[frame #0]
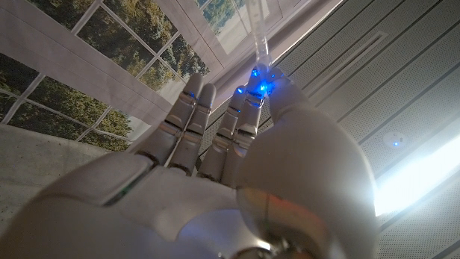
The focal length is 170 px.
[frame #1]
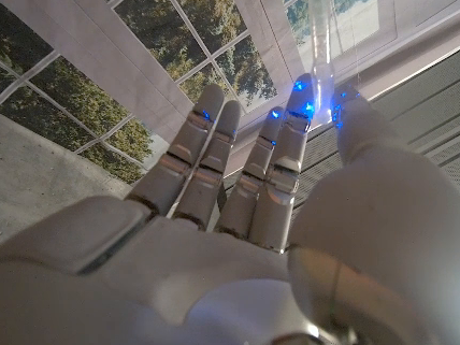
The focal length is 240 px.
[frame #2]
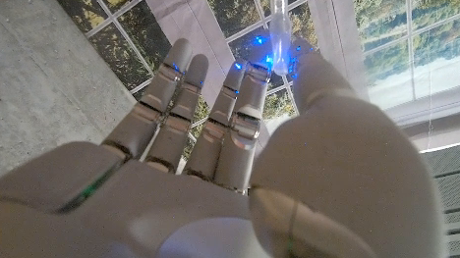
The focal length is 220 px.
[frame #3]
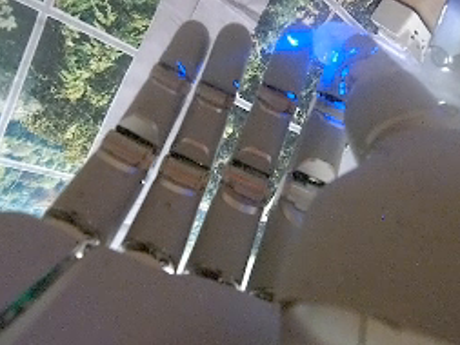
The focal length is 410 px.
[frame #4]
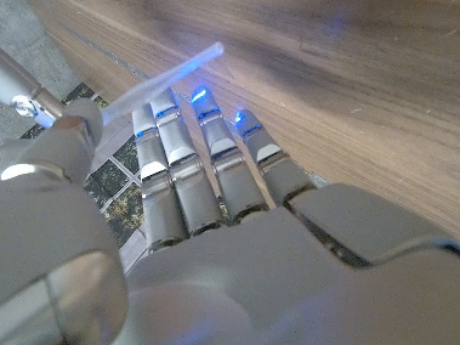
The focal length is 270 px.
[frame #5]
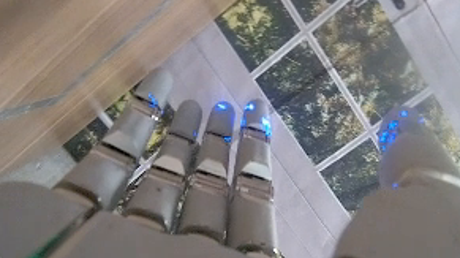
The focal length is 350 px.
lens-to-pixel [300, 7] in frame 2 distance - 564 millimetres
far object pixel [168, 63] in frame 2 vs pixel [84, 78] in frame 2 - pixel [84, 78] in frame 2
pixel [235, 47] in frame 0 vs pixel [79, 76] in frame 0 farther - pixel [235, 47] in frame 0
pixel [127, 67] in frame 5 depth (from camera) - 485 millimetres
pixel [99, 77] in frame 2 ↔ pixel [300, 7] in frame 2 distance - 613 millimetres
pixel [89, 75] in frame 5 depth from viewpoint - 400 millimetres
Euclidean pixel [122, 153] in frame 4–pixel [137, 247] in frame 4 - 267 millimetres
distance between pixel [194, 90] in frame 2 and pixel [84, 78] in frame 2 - 630 millimetres
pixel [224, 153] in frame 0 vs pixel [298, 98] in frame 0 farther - pixel [224, 153] in frame 0
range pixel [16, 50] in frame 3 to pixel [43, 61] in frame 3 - 29 millimetres
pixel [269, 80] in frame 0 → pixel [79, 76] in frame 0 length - 695 millimetres
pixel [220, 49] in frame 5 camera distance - 622 millimetres
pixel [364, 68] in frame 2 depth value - 636 millimetres
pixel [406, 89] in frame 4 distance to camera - 170 millimetres
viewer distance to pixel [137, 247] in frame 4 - 571 millimetres
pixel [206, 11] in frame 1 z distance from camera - 569 millimetres
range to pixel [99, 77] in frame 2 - 671 millimetres
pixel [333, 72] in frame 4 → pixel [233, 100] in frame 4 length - 130 millimetres
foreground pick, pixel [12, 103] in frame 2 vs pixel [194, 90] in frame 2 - pixel [194, 90] in frame 2
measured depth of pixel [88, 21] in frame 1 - 556 millimetres
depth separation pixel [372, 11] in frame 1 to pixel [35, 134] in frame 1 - 125 millimetres
